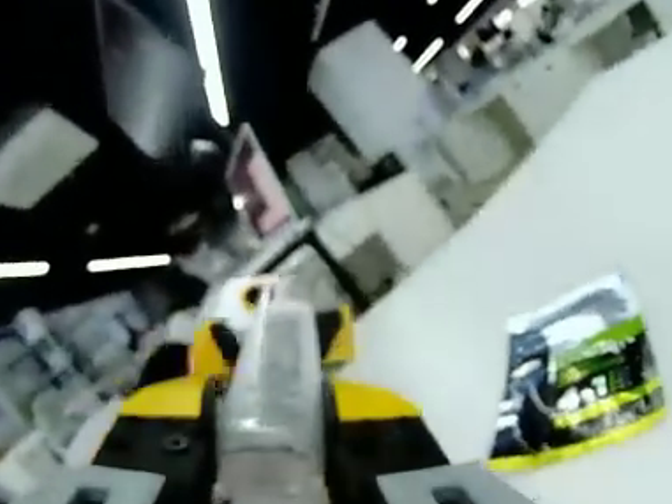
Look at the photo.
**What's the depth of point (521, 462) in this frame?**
~18.8 centimetres

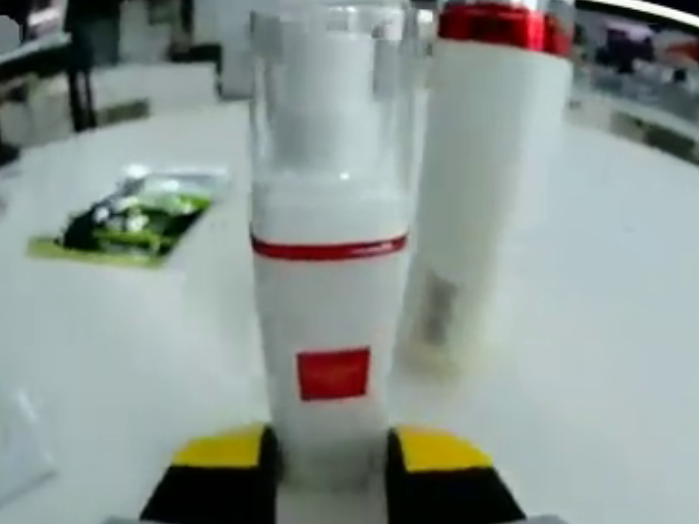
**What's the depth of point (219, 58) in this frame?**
~393.3 centimetres

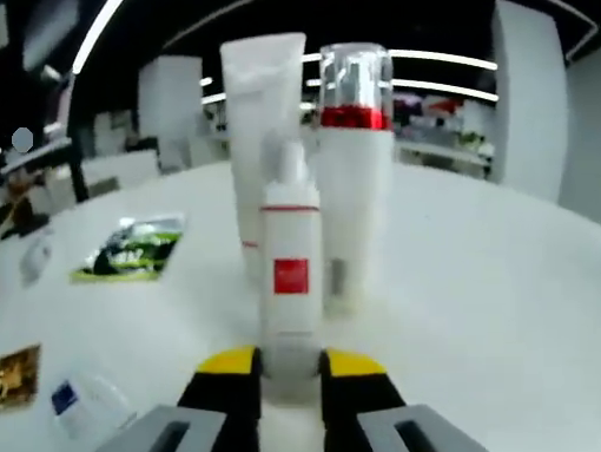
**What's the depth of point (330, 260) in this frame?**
~15.3 centimetres

